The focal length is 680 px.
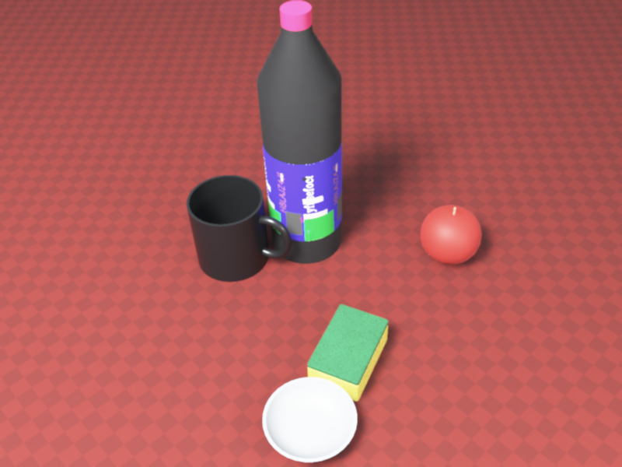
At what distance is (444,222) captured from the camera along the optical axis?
0.793 metres

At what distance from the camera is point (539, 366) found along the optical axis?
72.5 centimetres

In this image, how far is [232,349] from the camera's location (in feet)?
2.467

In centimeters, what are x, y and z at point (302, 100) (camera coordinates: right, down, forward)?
(-0.8, -13.2, 67.5)

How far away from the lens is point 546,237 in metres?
0.859

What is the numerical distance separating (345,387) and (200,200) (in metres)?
0.288

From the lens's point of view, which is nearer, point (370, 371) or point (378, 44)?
point (370, 371)

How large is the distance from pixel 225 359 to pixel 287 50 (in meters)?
0.331

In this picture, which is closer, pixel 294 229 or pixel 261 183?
pixel 294 229

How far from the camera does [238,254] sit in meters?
0.792

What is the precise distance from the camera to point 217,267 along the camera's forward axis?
807 millimetres

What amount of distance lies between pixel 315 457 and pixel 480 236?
0.325 metres

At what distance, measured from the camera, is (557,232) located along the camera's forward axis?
0.865 metres

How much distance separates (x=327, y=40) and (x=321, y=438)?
0.777m

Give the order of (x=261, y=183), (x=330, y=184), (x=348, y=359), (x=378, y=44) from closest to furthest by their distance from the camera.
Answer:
(x=348, y=359) → (x=330, y=184) → (x=261, y=183) → (x=378, y=44)

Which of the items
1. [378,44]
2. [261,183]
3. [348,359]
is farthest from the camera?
[378,44]

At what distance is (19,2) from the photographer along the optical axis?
1.368 meters

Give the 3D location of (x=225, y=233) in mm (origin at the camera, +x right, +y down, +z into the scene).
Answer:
(-96, 0, 765)

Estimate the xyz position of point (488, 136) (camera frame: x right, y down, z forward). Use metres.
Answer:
(0.262, -0.143, 1.010)

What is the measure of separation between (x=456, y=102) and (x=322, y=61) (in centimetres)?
45.6

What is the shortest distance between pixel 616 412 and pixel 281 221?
409 mm

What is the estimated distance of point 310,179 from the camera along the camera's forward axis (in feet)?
2.447

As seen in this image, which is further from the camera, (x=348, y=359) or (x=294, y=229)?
(x=294, y=229)
